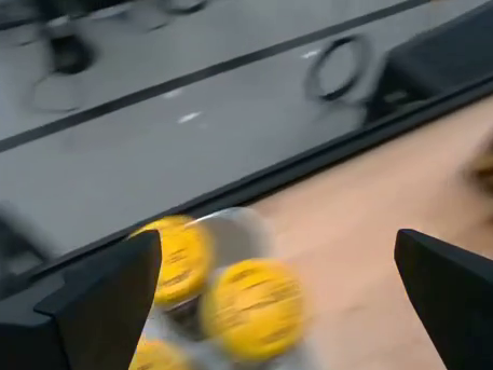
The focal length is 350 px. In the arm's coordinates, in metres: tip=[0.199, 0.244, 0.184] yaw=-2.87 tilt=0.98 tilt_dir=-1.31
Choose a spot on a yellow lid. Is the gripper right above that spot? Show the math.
Yellow lid: pixel (254, 300)
Spot straight below the gripper: (262, 317)
Error right in the picture ~ -0.004 m
Error up in the picture ~ 0.008 m
Picture right, in the arm's axes = (cos(yaw), sin(yaw)) = (cos(-2.87), sin(-2.87)) = (-0.963, -0.268)
Picture up, in the arm's axes = (-sin(yaw), cos(yaw)) = (0.268, -0.963)
Move = error right * picture right + error up * picture up = -0.004 * (-0.963, -0.268) + 0.008 * (0.268, -0.963) = (0.006, -0.007) m
Target = tip + move = (0.199, 0.244) + (0.006, -0.007) = (0.205, 0.237) m
Distance to move = sqrt(0.006**2 + (-0.007)**2) = 0.009 m
Lined up (within 0.02 m)? 0.009 < 0.02, so yes
